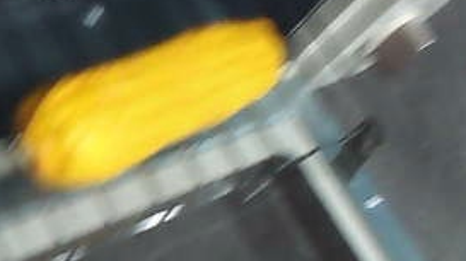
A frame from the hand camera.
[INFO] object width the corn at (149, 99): 3.8 centimeters
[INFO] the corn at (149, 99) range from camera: 28.4 centimeters
